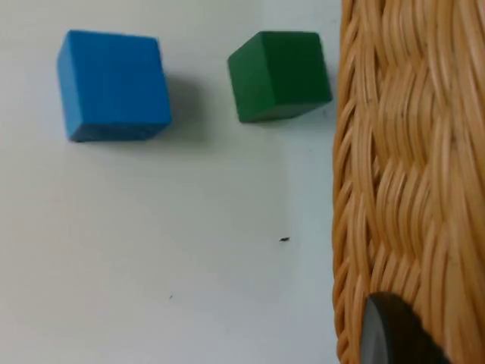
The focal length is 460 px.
The true width of the green cube at x=279, y=75 is 6.9 cm.
Looking through the camera, the green cube at x=279, y=75 is about 31.6 cm away.
The z-distance from the camera to the blue cube at x=113, y=85 is 26.3 cm.
